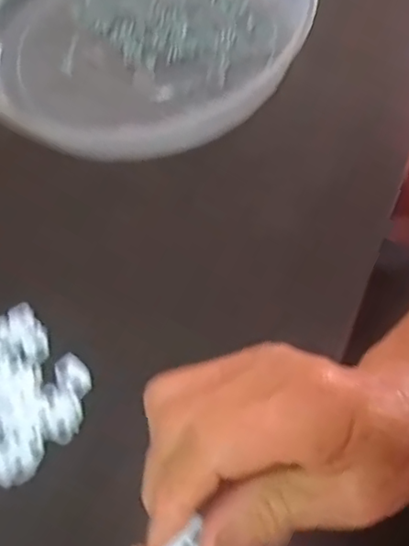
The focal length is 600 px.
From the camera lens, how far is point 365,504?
7.87 inches

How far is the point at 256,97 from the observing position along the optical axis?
37.6 cm

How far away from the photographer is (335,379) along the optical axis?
0.20 metres

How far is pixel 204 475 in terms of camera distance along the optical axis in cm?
19.6

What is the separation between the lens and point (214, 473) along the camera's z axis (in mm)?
195

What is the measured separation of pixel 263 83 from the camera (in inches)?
14.80

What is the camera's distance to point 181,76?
413mm

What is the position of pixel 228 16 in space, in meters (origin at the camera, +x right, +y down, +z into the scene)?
(0.018, -0.183, 0.435)

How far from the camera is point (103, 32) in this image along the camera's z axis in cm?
44.8

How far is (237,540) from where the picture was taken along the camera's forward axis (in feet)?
0.68

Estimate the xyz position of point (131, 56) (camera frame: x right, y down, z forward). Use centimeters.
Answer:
(-5.0, -15.1, 43.2)

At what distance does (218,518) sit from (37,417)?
5.20 inches

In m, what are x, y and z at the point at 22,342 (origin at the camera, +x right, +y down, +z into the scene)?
(-0.095, 0.037, 0.331)
